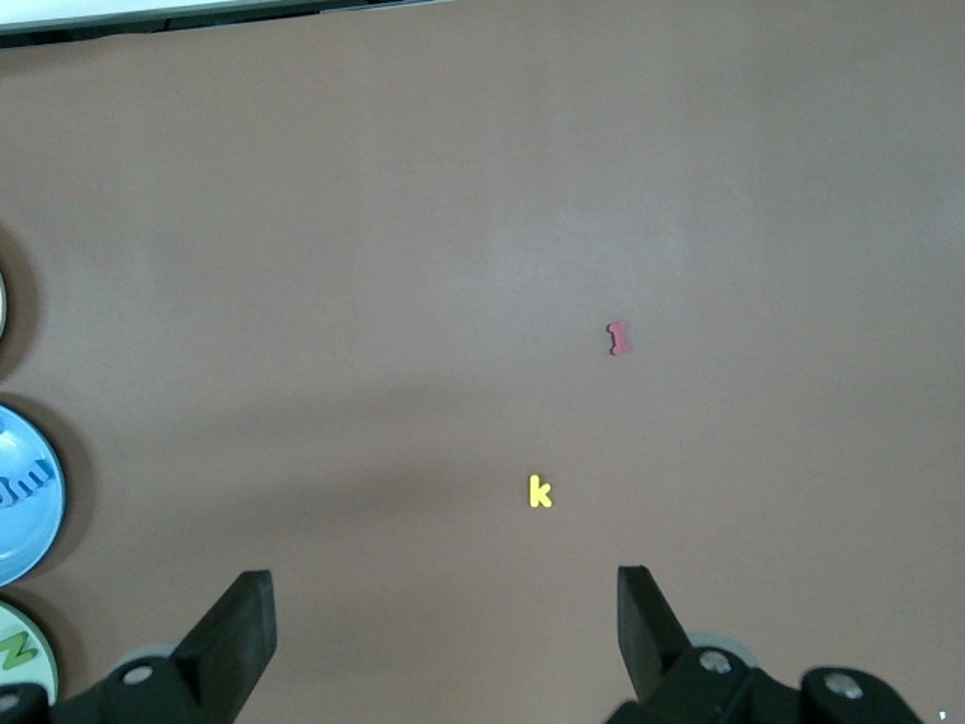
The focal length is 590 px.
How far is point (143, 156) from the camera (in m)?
0.572
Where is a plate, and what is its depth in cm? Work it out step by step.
Pixel: (32, 478)
Edge pixels: (32, 424), (32, 567)
Size in pixels = 567 - 424 = 143 px
Real size ≈ 14.7 cm
Depth = focal length * real size / size in pixels = 590 * 14.7 / 143 = 60.7 cm
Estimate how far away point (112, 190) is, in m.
0.574
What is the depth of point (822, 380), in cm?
60.0
